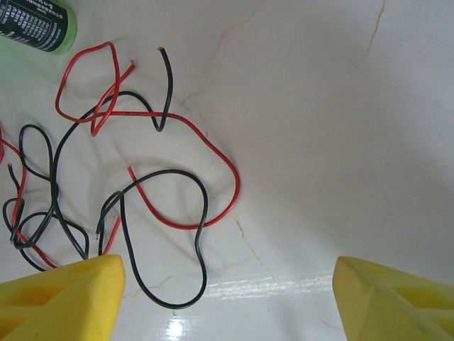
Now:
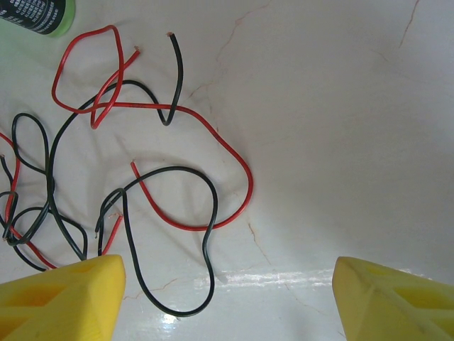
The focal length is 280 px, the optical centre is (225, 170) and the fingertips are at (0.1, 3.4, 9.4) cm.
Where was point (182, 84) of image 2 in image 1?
[172, 93]
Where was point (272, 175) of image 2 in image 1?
[256, 175]
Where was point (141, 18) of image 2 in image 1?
[135, 34]
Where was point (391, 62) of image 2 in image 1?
[361, 68]
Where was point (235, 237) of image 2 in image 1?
[224, 234]
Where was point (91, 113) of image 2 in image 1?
[91, 122]
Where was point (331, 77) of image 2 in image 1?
[308, 83]
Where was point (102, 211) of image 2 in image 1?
[102, 213]
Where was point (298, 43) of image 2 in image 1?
[278, 53]
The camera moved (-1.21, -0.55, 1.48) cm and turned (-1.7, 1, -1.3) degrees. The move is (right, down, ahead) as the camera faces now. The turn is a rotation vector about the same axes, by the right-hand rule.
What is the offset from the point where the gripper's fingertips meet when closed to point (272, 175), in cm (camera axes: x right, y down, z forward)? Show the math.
In image 1: (256, 175)
Lens distortion: small
Without the rotation = (256, 175) rotated by (1.7, -1, 1.3) degrees = (251, 167)
Parallax in x = 251 − 272 = -21 px
Pixels from centre = 251 − 225 = 26 px
Depth = (focal length × move right − pixels from centre × move ahead) / parallax = (280 × (-1.21) − 26 × 1.48) / (-21) = (-338.8 − 38.48) / (-21) = -377.28 / (-21) = 18.0 cm
Right of the camera = (x − centre x) × depth / focal length = (272 − 225) × 18.0 / 280 = 3.0 cm
Down from the camera = (y − centre y) × depth / focal length = (175 − 170) × 18.0 / 280 = 0.3 cm
From the fingertips = (right, down, depth) − fingertips = (3.0, 0.3, 18.0) − (0.1, 3.4, 9.4) = (2.9, -3.1, 8.6) cm
Would closing now pinch that exact spot? no
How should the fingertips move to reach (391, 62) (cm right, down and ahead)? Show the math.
In image 1: (361, 68)
Lens distortion: small
Without the rotation = (361, 68) rotated by (1.7, -1, 1.3) degrees = (359, 62)
Parallax in x = 359 − 391 = -32 px
Pixels from centre = 359 − 225 = 134 px
Depth = (focal length × move right − pixels from centre × move ahead) / parallax = (280 × (-1.21) − 134 × 1.48) / (-32) = (-338.8 − 198.32) / (-32) = -537.12 / (-32) = 16.8 cm
Right of the camera ≈ 10.1 cm
Down from the camera ≈ -6.6 cm
From the fingertips = (right, down, depth) − fingertips = (10.1, -6.6, 16.8) − (0.1, 3.4, 9.4) = (10.0, -10.0, 7.4) cm
Would closing now pinch that exact spot? no
